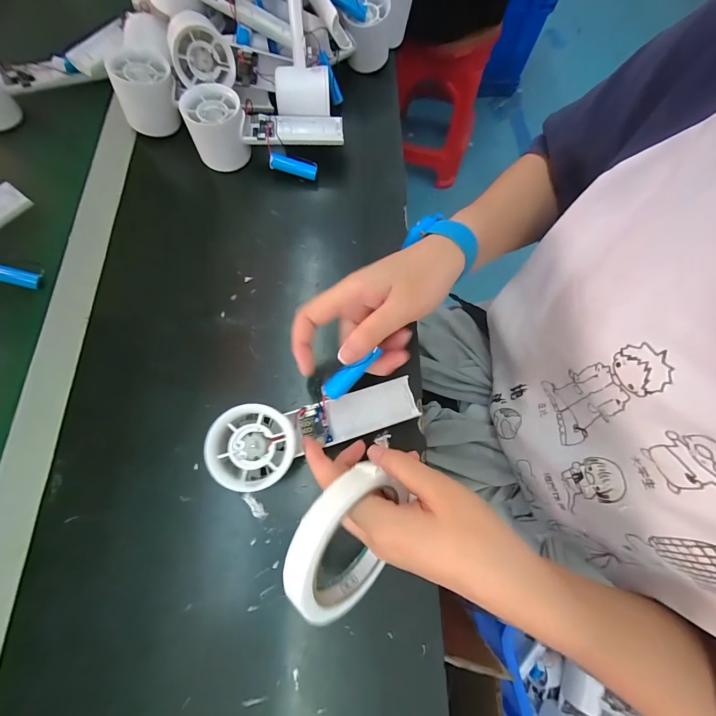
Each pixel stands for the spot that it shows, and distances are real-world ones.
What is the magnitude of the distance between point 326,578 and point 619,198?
1.050 ft

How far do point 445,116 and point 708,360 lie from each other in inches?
68.82

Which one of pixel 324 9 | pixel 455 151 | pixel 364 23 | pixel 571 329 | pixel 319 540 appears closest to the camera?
pixel 319 540

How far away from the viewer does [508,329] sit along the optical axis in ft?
1.124

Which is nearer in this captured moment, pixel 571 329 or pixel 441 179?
pixel 571 329

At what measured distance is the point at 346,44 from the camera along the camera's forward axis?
339 mm

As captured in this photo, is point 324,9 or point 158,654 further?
point 324,9

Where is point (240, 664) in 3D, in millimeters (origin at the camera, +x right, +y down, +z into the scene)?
(-82, 214, 234)

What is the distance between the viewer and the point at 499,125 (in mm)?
1486

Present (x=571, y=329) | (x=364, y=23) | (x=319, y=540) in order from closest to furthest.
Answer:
(x=319, y=540) → (x=571, y=329) → (x=364, y=23)

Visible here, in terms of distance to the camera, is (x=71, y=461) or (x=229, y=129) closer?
(x=71, y=461)

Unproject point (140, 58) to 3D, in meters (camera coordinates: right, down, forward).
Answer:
(-0.222, -0.305, 0.342)

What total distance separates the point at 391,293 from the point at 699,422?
7.13 inches

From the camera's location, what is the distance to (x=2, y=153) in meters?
0.376

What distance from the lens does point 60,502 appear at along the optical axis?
25.5 centimetres

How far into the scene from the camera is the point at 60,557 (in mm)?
243

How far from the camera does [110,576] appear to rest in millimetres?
247

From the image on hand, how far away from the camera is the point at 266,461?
0.761 ft

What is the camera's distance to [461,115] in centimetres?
113.9

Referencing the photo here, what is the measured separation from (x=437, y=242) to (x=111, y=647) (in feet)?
1.199

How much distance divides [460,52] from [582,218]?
105.6 centimetres

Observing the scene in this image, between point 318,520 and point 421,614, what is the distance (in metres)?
0.141

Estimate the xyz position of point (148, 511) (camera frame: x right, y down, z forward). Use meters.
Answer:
(-0.167, 0.122, 0.267)
